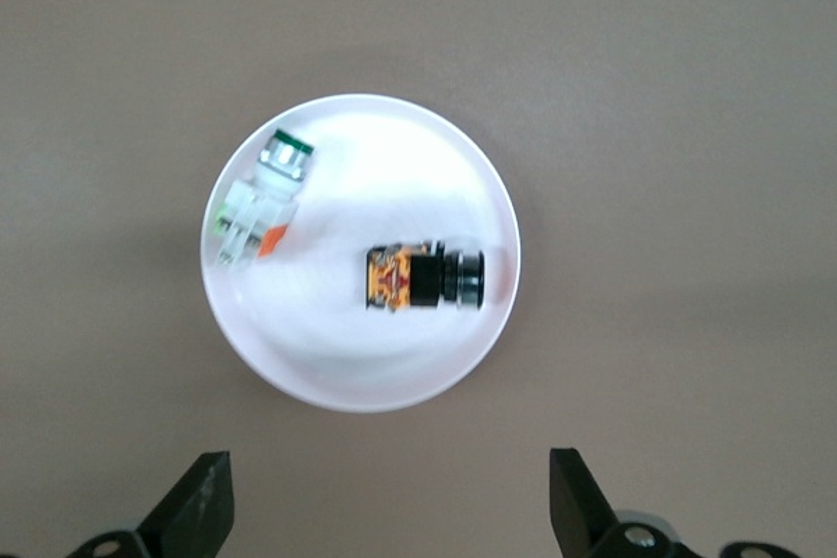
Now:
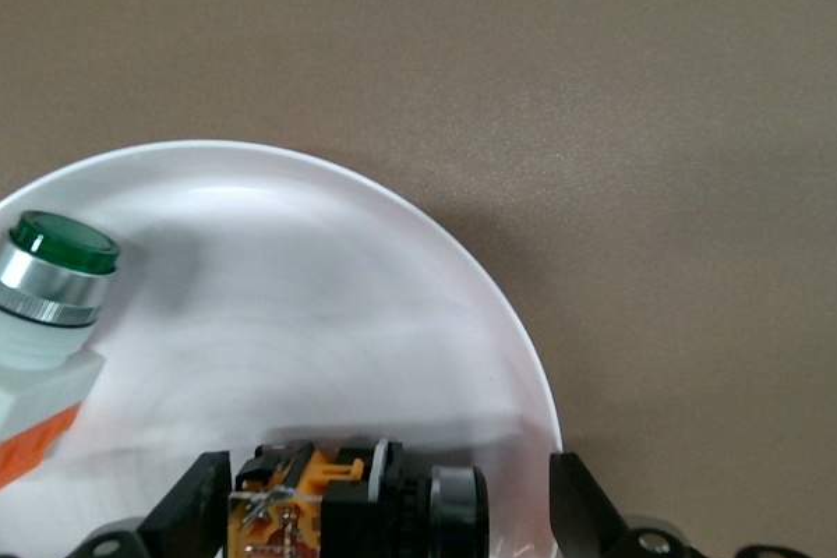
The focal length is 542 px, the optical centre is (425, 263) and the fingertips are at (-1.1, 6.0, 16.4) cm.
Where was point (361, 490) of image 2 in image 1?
[427, 253]
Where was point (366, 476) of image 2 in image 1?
[428, 250]
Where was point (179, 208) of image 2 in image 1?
[336, 128]
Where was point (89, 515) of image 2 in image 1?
[291, 280]
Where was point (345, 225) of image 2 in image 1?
[418, 137]
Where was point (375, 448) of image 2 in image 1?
[431, 243]
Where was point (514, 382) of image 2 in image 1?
[498, 214]
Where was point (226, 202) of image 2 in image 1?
[359, 125]
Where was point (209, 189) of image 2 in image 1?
[352, 118]
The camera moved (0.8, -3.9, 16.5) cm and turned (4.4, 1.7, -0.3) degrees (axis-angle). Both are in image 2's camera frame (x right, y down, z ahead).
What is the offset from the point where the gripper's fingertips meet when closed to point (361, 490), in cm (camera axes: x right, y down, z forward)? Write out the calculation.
Same point in image 1: (427, 253)
Lens distortion: small
With the camera's turn undone = (427, 253) rotated by (-4.4, -1.7, 0.3) degrees = (411, 295)
Disparity in y = 295 - 490 = -195 px
Pixels from centre = 295 - 263 = 32 px
Depth = (focal length * move down - pixels from centre * move ahead) / disparity = (542 * (-3.9) - 32 * 16.5) / (-195) = (-2113.8 - 528) / (-195) = -2641.8 / (-195) = 13.5 cm
Right of the camera = (x - centre x) * depth / focal length = (361 - 425) * 13.5 / 542 = -1.6 cm
Down from the camera = (y - centre y) * depth / focal length = (490 - 263) * 13.5 / 542 = 5.7 cm
Offset = (right, down, depth) - fingertips = (-1.6, 5.7, 13.5) - (-1.1, 6.0, 16.4) = (-0.5, -0.3, -2.9) cm
If I closed now, would that point be between the fingertips? maybe
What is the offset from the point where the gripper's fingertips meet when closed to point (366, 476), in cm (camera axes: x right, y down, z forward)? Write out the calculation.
Same point in image 1: (428, 250)
Lens distortion: small
With the camera's turn undone = (428, 250) rotated by (-4.4, -1.7, 0.3) degrees = (412, 292)
Disparity in y = 292 - 476 = -184 px
Pixels from centre = 292 - 263 = 29 px
Depth = (focal length * move down - pixels from centre * move ahead) / disparity = (542 * (-3.9) - 29 * 16.5) / (-184) = (-2113.8 - 478.5) / (-184) = -2592.3 / (-184) = 14.1 cm
Right of the camera = (x - centre x) * depth / focal length = (366 - 425) * 14.1 / 542 = -1.5 cm
Down from the camera = (y - centre y) * depth / focal length = (476 - 263) * 14.1 / 542 = 5.5 cm
Offset = (right, down, depth) - fingertips = (-1.5, 5.5, 14.1) - (-1.1, 6.0, 16.4) = (-0.4, -0.5, -2.3) cm
If I closed now, would that point be between the fingertips? yes
